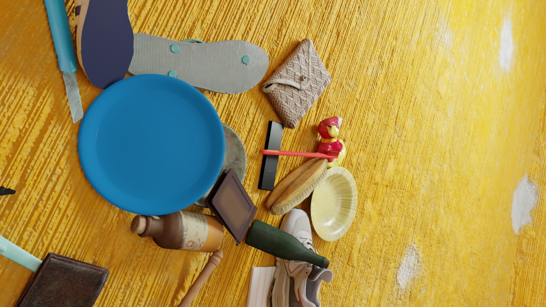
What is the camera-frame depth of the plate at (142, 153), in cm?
63.0
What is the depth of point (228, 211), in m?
0.710
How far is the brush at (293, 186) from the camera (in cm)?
88.0
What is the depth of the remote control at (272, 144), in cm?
84.7
